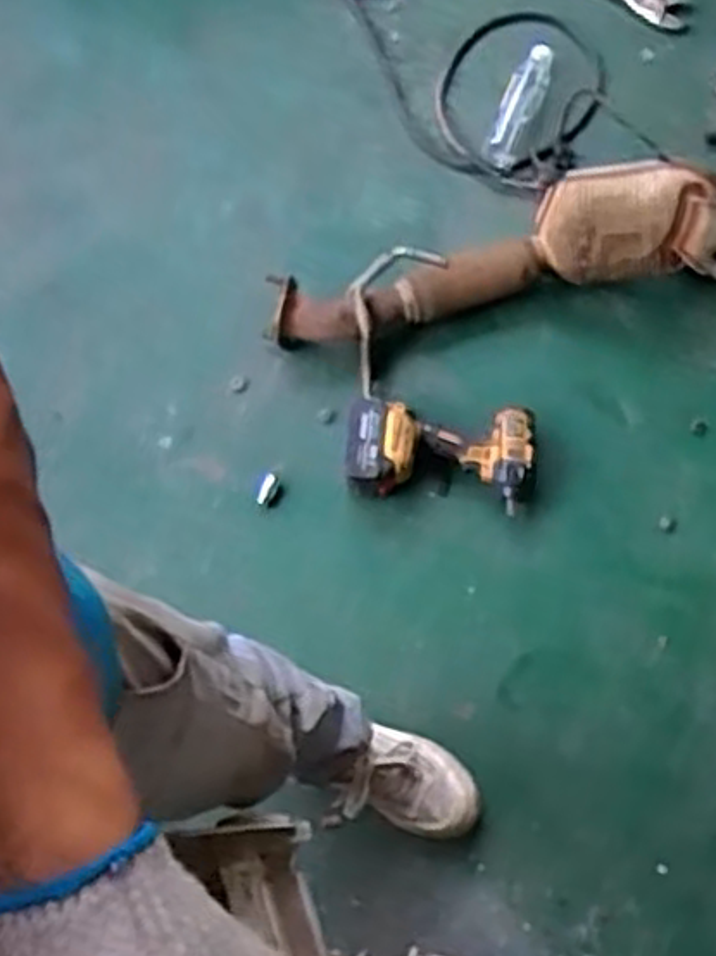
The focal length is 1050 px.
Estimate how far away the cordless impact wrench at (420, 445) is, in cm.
142.8
